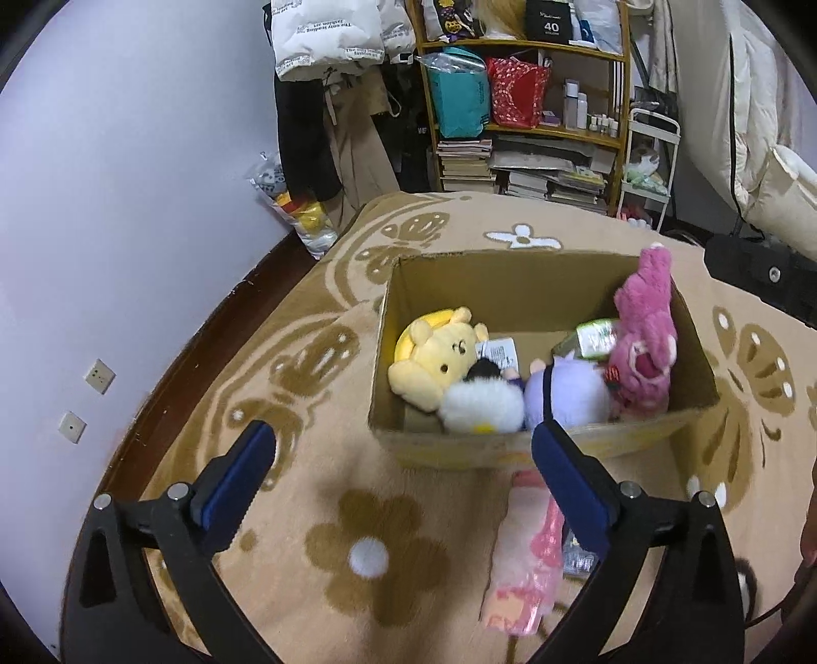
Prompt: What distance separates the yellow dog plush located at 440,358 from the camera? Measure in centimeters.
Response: 22 cm or so.

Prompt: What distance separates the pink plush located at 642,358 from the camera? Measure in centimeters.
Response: 17 cm or so.

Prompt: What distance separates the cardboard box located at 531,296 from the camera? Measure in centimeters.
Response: 27 cm or so.

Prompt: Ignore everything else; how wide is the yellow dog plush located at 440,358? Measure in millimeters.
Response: Somewhere near 55 mm.

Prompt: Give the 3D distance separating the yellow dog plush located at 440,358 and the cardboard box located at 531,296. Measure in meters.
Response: Roughly 0.11 m.

